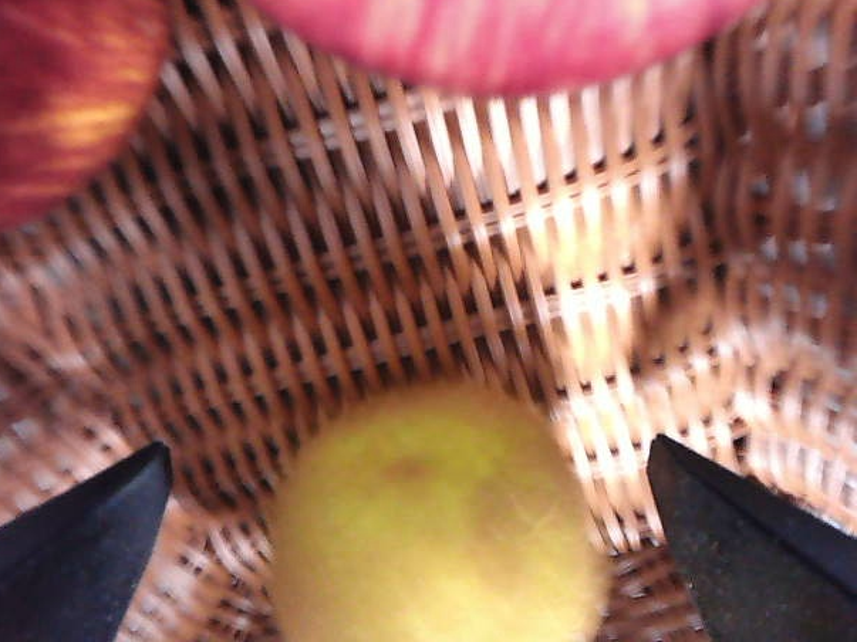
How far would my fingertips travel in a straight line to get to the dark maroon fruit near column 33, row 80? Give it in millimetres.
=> 87mm
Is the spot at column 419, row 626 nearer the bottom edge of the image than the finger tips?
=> Yes
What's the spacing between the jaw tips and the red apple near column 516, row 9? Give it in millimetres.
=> 91mm
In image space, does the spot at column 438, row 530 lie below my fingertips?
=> Yes
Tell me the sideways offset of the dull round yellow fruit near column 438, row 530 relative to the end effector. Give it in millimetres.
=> Right 3mm
